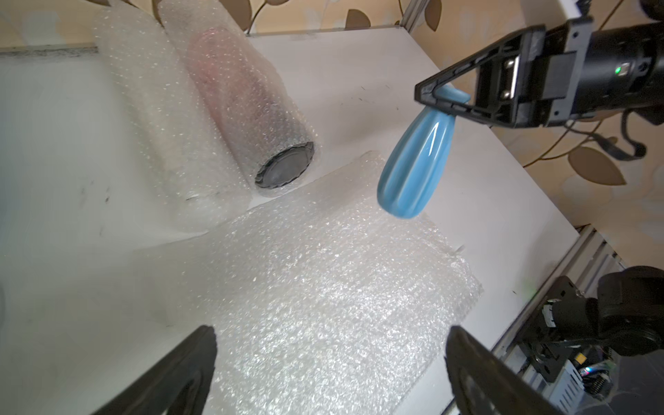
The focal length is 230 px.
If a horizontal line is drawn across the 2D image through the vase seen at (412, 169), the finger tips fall below it.
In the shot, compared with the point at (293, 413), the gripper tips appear higher.
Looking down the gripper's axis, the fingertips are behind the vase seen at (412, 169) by 16 centimeters.
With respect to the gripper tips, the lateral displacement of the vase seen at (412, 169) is 8 centimeters to the right.
